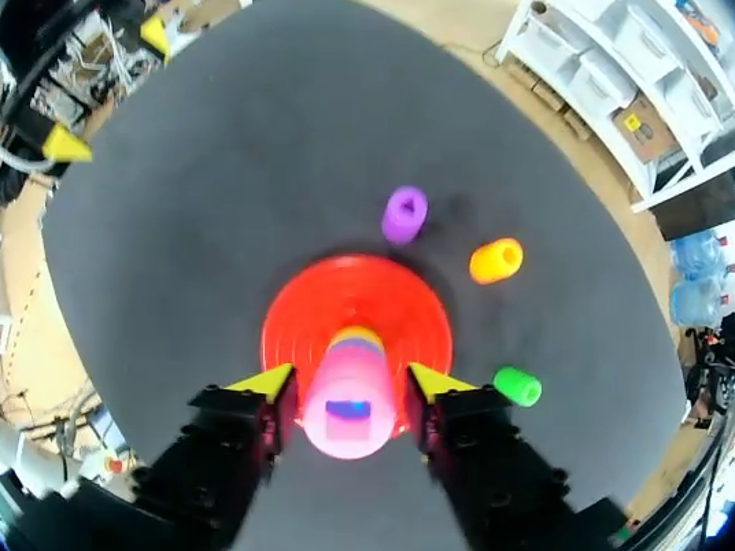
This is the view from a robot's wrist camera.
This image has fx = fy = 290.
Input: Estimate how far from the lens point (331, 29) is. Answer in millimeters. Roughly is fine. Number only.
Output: 297
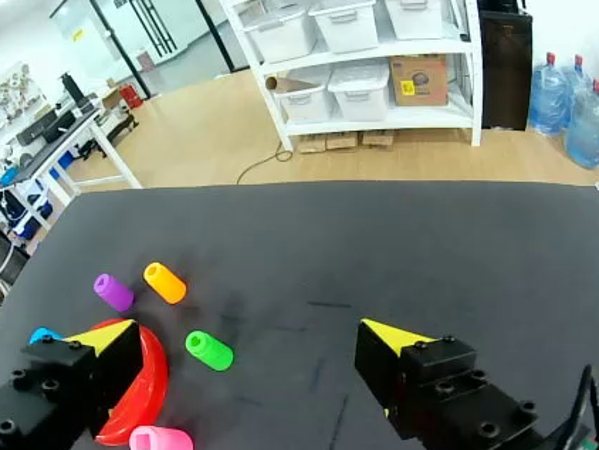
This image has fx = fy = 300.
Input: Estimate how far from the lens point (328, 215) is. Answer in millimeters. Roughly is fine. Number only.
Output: 378
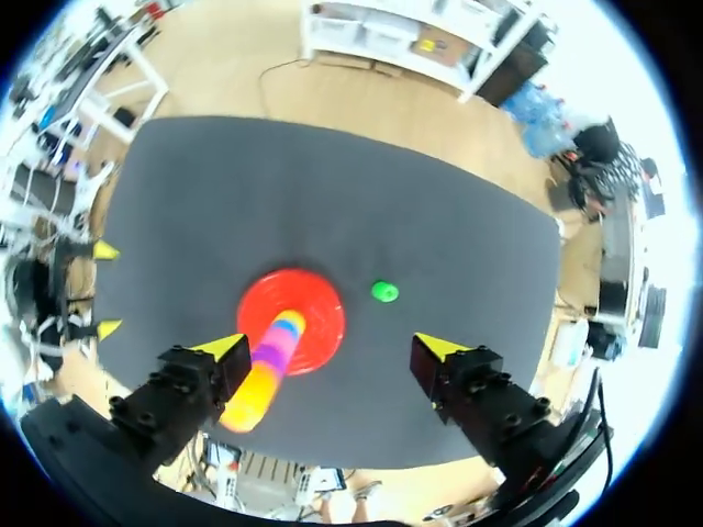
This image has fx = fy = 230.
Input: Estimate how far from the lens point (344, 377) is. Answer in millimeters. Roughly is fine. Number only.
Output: 365
